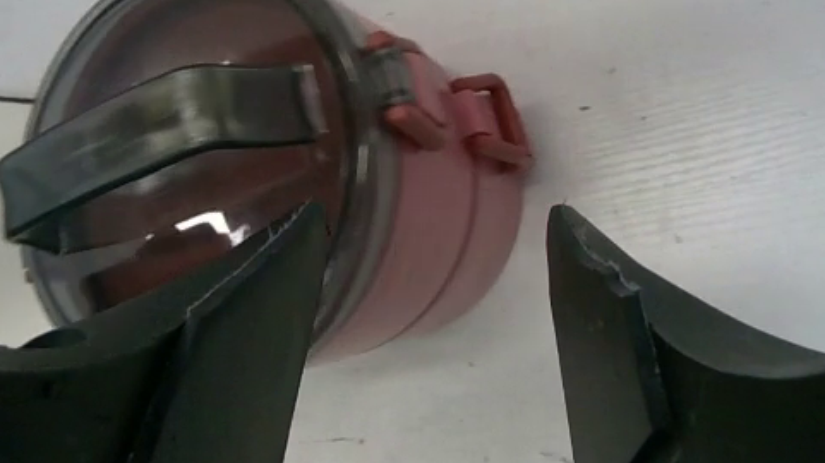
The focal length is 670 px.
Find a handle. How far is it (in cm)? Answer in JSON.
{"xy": [198, 108], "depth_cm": 17.3}
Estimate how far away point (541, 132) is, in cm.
32.8
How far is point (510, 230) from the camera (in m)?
0.314
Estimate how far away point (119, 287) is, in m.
0.210
